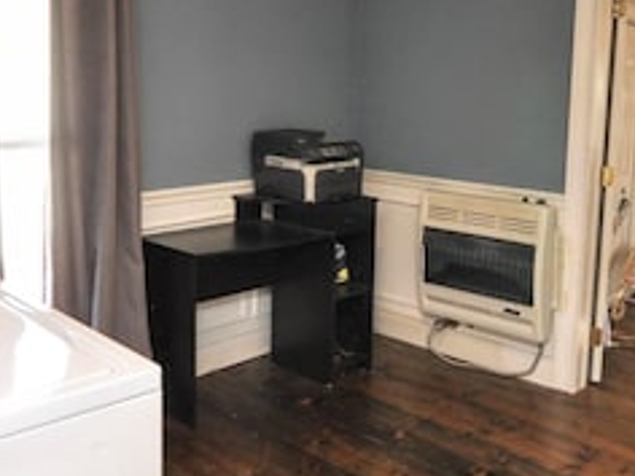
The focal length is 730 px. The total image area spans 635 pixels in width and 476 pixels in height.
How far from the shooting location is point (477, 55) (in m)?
3.69

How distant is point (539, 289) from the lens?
11.5 feet

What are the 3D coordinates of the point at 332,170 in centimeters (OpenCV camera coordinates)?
(7, -36, 366)

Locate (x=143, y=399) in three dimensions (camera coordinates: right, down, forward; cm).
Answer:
(-31, 28, 133)

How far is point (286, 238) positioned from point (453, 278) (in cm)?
97

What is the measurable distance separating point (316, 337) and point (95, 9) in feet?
6.10

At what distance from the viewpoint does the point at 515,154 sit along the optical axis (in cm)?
365

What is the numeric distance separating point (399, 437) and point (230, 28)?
2055 mm

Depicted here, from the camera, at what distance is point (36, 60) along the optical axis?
287 cm

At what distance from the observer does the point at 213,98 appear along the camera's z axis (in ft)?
11.6

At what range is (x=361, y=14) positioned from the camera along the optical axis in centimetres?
412

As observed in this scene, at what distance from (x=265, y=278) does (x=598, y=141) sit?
1.68 meters

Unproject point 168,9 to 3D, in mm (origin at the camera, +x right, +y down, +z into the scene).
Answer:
(-705, -1081, 3273)

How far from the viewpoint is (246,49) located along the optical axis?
3.63m

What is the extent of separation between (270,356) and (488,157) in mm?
1543

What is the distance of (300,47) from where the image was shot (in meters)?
3.87

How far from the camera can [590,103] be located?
132 inches

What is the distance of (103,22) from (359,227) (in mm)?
1650
